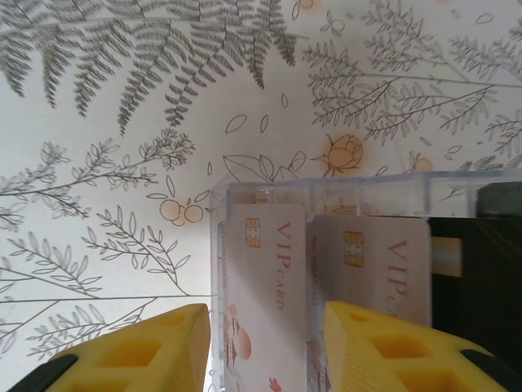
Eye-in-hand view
1. Along the approach direction, how far must the gripper still advance to reach the credit card?
0.023 m
